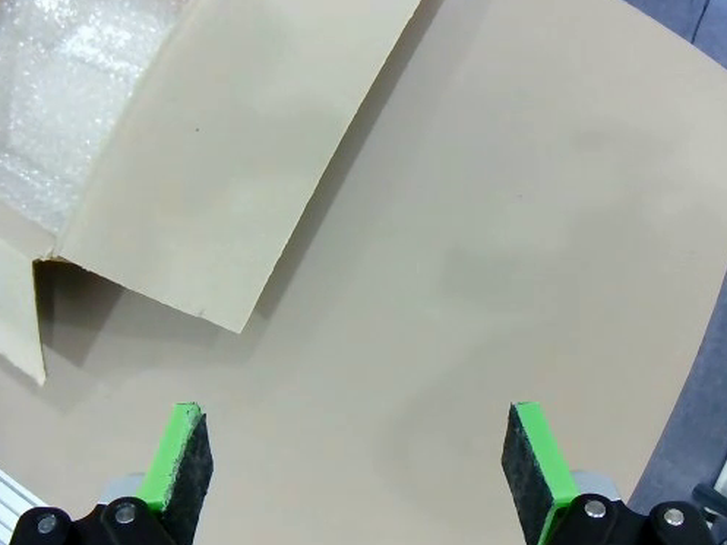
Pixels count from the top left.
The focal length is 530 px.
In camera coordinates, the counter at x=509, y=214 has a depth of 14.5 inches.
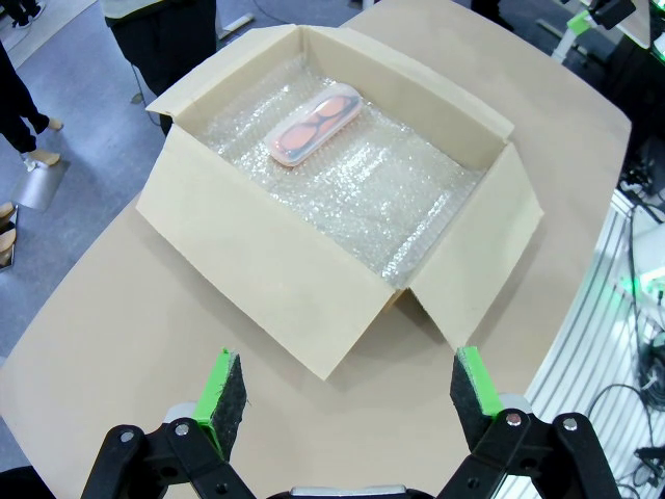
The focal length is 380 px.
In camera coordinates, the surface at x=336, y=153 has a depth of 20.7 inches.
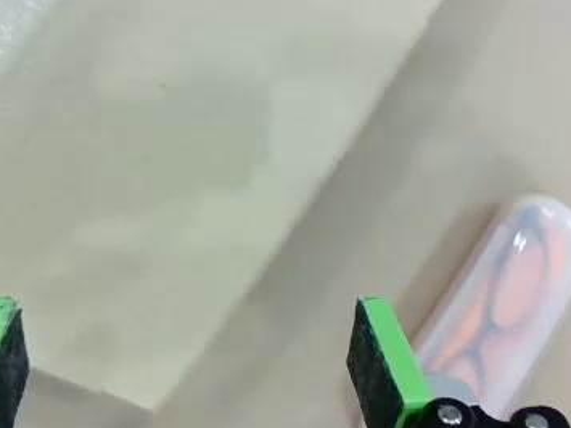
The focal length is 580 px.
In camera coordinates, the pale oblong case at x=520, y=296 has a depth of 12.0 inches.
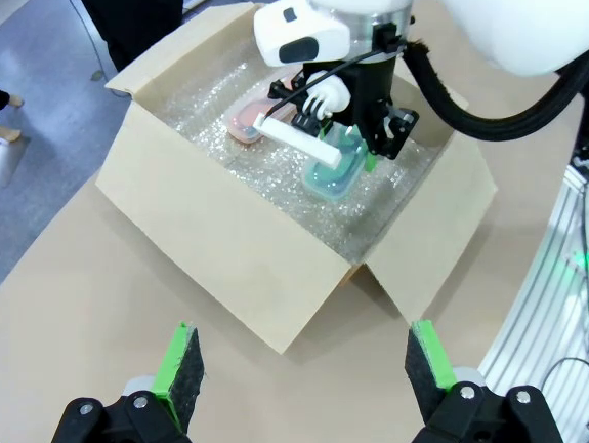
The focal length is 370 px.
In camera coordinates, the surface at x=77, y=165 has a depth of 58.5 inches.
